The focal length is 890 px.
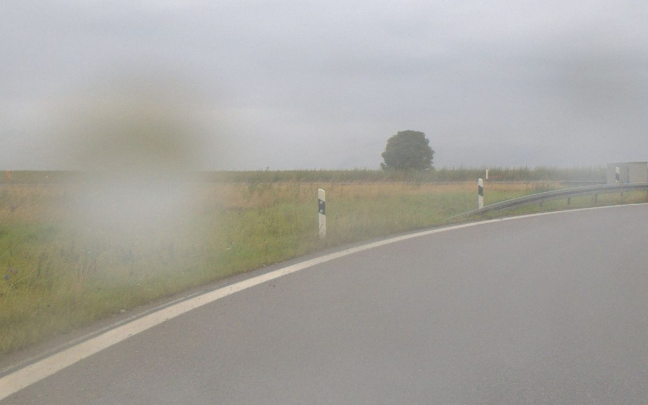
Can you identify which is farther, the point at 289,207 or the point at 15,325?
the point at 289,207

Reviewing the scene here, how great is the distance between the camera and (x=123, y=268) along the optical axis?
13.0m

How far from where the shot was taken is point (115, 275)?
451 inches

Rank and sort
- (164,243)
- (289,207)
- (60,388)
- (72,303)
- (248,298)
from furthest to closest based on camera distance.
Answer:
(289,207), (164,243), (248,298), (72,303), (60,388)

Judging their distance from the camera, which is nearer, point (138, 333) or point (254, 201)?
point (138, 333)

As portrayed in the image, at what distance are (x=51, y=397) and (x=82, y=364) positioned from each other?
82 cm

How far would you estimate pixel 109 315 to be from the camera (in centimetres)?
883

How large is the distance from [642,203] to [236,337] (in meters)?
25.6

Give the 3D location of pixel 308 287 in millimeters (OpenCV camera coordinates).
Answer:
(-187, 1018, 11211)

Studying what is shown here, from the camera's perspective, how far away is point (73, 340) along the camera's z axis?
301 inches

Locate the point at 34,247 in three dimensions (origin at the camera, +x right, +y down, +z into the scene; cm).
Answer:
(-491, 73, 1527)

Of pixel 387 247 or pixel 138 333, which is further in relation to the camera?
pixel 387 247

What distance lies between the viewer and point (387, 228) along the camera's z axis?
64.2 ft

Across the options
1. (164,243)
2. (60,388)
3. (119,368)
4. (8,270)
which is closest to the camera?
(60,388)

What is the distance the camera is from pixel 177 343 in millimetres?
7619

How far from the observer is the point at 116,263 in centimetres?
1362

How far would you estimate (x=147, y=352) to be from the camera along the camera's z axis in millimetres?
7308

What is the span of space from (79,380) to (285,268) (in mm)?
6788

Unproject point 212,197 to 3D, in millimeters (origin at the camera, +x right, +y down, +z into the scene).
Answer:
(-3399, -137, 27130)

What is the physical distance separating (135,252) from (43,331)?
7419 mm

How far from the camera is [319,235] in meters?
16.9

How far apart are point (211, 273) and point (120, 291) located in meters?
1.60

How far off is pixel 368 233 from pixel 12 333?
11552 mm
